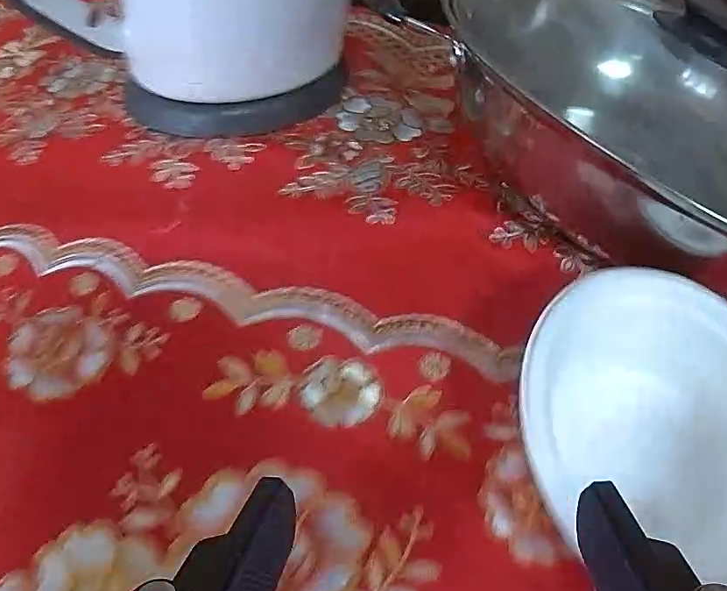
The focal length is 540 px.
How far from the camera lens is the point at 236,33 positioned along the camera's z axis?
0.242 m

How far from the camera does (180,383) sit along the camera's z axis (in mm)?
191

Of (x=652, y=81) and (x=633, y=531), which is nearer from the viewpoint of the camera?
(x=633, y=531)

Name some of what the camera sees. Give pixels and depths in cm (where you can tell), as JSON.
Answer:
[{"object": "white bowl", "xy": [667, 426], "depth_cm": 18.7}, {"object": "red flowered tablecloth", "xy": [89, 277], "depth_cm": 21.5}, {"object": "glass lid", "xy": [651, 110]}]

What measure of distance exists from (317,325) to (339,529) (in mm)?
79

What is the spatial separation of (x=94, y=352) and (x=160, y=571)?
0.088 metres

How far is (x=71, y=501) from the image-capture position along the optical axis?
15.9cm

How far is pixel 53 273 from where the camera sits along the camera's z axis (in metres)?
0.215

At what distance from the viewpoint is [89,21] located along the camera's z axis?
0.230m

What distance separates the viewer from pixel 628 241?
216 millimetres

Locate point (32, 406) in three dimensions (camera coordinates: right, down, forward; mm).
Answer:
(-129, 38, 177)

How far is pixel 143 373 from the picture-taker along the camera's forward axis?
191 mm

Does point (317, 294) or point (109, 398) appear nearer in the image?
point (109, 398)

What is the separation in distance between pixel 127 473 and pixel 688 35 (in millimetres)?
319

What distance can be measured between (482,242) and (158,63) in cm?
19.3

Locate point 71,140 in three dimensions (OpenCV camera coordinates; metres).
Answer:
(-0.168, -0.091, 0.268)

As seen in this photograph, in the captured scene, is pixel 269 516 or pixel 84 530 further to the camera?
pixel 84 530

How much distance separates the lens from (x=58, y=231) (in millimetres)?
228
